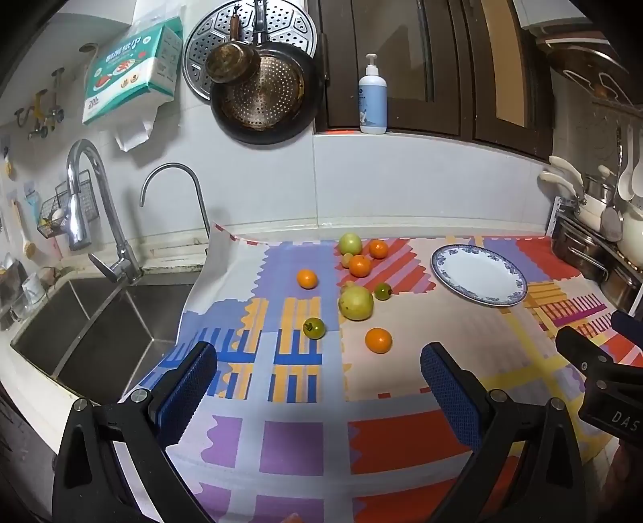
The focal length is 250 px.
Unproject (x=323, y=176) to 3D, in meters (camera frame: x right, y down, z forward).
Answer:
(0.010, -0.203, 0.490)

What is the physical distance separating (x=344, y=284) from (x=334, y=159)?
10.39 inches

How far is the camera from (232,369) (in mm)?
284

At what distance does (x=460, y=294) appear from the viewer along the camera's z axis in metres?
0.383

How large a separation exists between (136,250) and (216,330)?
453mm

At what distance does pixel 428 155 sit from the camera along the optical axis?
1.491 ft

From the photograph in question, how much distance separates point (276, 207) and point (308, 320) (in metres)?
0.303

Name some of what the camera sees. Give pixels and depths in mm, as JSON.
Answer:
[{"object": "small green tomato", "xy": [314, 328], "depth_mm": 316}, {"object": "large green guava", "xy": [356, 303], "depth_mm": 331}]

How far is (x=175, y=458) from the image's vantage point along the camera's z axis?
17.3 centimetres

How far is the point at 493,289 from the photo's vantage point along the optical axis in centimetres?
37.9

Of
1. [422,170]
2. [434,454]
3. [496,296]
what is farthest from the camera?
[422,170]

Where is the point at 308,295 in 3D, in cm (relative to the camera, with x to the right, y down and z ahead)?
(-1.7, 3.6, 40.9)

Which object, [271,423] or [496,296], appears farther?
[496,296]

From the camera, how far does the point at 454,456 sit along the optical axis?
167mm

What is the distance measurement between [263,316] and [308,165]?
31.3 cm

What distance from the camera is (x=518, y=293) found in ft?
1.143

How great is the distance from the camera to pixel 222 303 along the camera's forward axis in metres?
0.400

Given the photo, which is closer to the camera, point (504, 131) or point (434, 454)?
point (434, 454)
